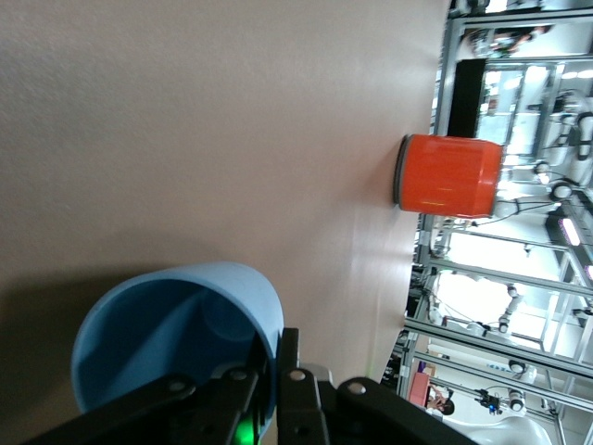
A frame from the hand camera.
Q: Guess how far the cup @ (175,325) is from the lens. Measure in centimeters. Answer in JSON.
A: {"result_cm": 20.5}
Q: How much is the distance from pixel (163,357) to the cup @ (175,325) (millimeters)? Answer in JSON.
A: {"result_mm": 20}
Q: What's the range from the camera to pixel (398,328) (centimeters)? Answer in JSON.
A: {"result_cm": 127.5}
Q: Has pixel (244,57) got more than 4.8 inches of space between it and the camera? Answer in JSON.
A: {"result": true}
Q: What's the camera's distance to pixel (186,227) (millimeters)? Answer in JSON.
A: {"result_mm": 224}
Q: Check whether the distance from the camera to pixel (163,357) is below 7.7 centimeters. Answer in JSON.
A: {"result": false}
